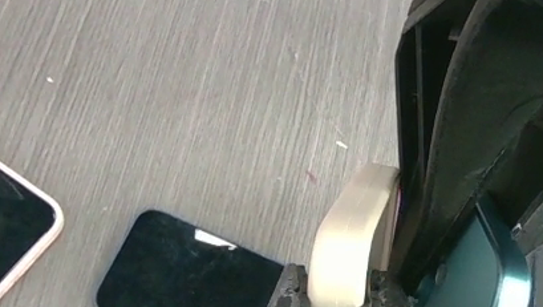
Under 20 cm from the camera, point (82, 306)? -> No
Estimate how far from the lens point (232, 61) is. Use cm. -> 42.4 cm
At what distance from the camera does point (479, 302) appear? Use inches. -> 4.5 in
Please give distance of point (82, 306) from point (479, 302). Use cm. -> 28.0 cm
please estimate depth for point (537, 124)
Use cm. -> 13.6 cm
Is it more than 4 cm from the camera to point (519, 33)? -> Yes
